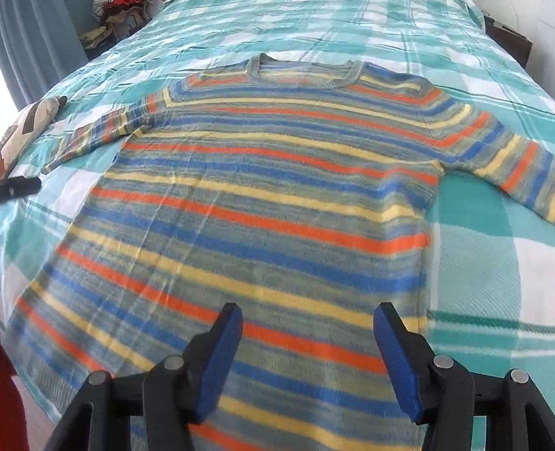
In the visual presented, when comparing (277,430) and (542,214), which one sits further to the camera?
(542,214)

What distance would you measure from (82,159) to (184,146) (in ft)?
0.657

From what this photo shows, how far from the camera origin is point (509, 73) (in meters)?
0.351

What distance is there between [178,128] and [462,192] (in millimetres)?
325

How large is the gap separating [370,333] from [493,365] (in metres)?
0.092

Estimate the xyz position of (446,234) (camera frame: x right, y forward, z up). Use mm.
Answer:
(130, 184, -6)

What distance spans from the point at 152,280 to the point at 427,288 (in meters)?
0.201

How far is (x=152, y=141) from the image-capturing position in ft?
1.028

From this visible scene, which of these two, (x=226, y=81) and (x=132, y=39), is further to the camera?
(x=132, y=39)

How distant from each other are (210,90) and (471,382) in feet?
1.400

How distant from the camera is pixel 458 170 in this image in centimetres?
22.2

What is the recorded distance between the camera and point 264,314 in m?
0.170

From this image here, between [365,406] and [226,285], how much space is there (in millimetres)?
119

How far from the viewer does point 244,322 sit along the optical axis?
0.168 m

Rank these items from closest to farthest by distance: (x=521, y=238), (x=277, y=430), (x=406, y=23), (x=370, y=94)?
(x=277, y=430) < (x=521, y=238) < (x=370, y=94) < (x=406, y=23)

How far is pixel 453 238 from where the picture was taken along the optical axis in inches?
7.11

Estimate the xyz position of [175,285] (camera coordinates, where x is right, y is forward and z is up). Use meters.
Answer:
(-0.075, 0.190, -0.043)

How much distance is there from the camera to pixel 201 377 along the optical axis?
0.221ft

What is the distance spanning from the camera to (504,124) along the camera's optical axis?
252 millimetres

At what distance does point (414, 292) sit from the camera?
0.528 feet

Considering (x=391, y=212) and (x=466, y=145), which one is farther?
(x=466, y=145)

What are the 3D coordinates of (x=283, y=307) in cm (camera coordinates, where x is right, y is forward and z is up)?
(0.4, 17.1, -5.2)

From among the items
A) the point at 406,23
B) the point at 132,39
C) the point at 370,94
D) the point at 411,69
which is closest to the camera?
the point at 370,94
